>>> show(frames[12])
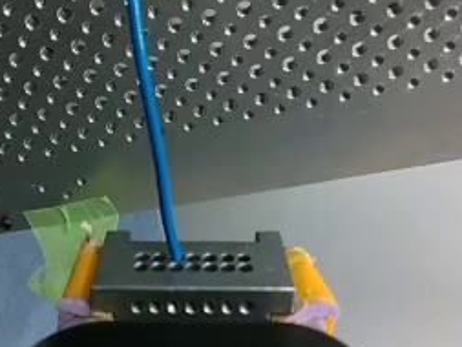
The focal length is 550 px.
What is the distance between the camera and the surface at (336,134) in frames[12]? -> 369 mm
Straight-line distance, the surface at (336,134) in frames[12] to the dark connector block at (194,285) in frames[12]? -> 276 mm
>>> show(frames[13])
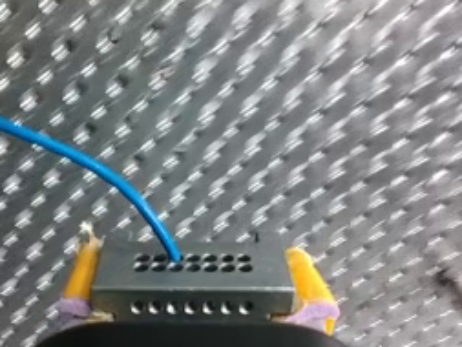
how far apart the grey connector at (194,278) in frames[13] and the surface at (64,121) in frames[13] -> 163 mm
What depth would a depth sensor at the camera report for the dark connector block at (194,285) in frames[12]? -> 108 mm
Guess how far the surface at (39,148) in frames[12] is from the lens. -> 370 mm
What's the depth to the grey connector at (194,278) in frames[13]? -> 114 mm
